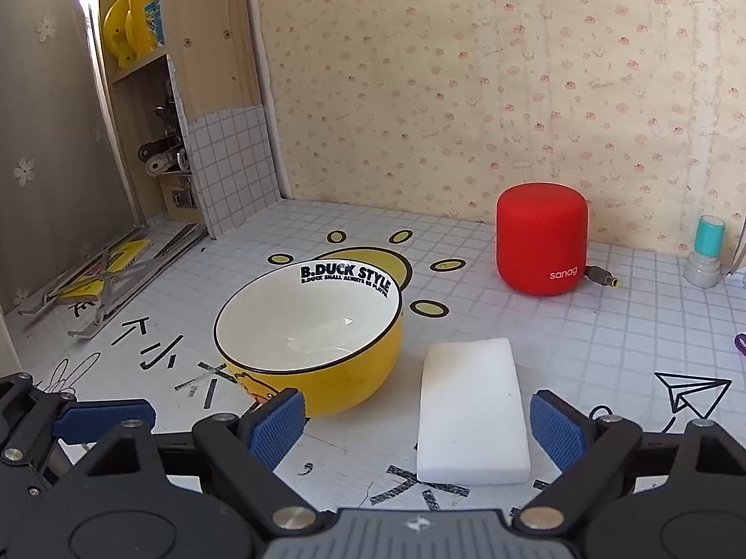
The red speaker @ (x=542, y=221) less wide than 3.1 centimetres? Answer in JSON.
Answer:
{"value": false}
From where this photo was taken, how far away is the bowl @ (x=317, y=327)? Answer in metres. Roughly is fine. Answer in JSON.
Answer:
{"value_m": 0.29}
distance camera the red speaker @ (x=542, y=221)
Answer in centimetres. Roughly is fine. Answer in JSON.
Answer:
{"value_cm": 31}
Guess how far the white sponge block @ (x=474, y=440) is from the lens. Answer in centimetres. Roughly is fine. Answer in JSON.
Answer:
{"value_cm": 21}
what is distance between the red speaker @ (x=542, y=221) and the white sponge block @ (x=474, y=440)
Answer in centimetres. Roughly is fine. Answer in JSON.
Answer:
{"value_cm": 18}
